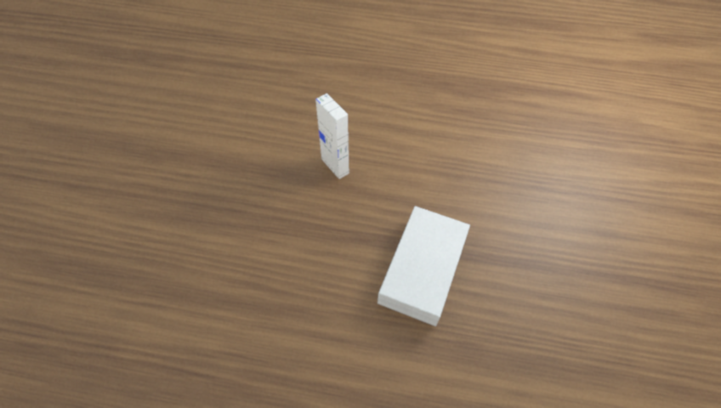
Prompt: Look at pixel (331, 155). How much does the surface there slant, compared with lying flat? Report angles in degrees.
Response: 90°

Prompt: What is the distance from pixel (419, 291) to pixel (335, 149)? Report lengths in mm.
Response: 207 millimetres

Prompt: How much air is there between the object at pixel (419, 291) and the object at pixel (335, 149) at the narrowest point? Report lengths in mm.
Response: 111 millimetres

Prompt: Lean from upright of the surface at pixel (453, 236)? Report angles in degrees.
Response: 90°

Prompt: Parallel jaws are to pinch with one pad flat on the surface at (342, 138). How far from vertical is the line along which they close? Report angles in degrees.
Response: 90°

